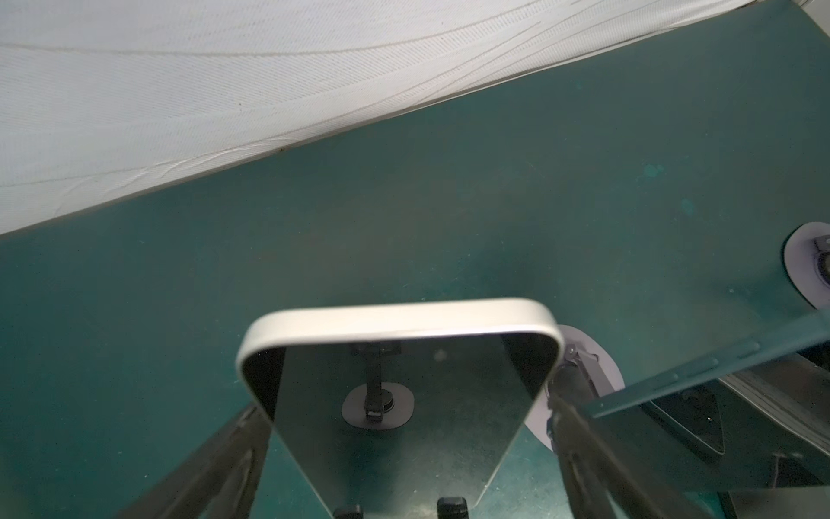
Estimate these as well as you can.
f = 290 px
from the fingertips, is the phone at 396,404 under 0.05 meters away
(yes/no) Yes
